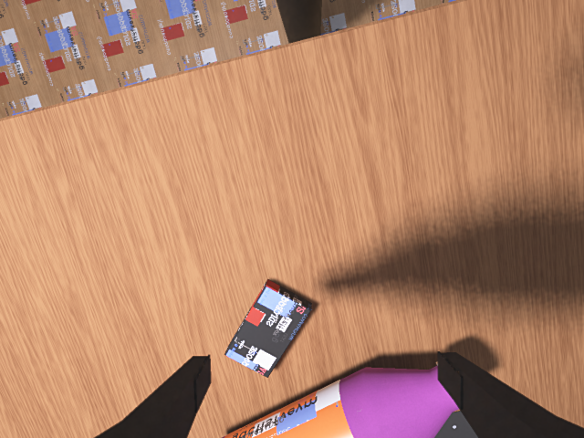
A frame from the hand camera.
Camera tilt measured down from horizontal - 76 degrees
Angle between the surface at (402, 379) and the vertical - 5 degrees
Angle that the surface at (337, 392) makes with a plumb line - 1 degree
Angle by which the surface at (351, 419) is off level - 52 degrees
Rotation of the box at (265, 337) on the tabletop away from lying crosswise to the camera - 61 degrees
